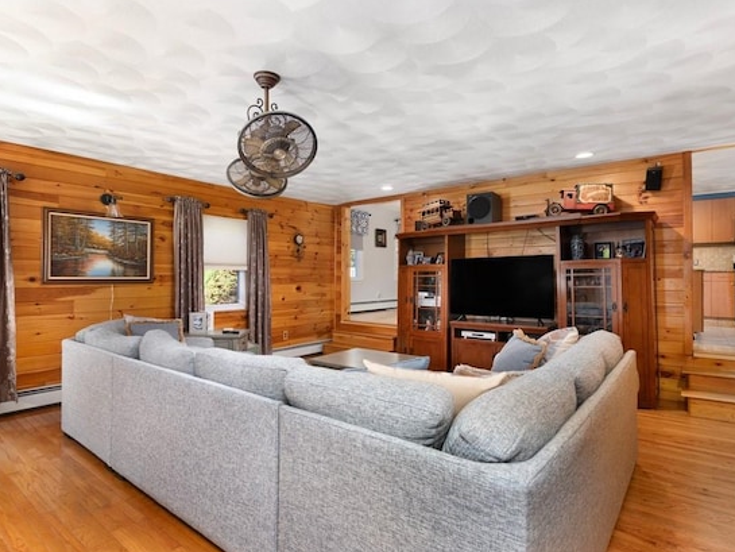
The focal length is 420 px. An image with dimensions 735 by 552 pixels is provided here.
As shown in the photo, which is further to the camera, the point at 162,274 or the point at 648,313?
the point at 162,274

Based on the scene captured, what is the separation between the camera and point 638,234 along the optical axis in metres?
4.32

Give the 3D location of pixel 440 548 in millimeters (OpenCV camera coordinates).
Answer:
(198, 744, 1166)

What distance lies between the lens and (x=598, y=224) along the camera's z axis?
4.51m

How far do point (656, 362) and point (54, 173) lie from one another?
6.01m

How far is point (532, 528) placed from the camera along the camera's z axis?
1059 mm

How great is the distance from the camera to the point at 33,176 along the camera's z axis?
3840 mm

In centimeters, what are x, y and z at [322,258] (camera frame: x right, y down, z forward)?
(-71, -28, 674)

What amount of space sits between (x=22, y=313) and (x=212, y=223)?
84.0 inches

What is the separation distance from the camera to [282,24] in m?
2.02

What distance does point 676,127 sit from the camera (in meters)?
3.42

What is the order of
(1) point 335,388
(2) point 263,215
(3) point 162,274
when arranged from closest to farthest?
1. (1) point 335,388
2. (3) point 162,274
3. (2) point 263,215

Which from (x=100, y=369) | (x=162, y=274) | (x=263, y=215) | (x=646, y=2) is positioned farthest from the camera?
(x=263, y=215)

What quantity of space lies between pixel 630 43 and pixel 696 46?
14.2 inches

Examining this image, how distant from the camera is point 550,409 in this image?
139 centimetres

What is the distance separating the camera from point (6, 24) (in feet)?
6.58

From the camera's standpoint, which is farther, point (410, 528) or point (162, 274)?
point (162, 274)

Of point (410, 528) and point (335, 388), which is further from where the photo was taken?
point (335, 388)

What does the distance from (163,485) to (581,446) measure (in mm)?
1924

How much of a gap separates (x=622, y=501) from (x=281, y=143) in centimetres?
265

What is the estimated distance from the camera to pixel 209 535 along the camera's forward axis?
1879mm

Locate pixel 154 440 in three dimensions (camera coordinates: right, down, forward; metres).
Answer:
(-1.10, 0.85, 2.17)

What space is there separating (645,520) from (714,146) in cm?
343
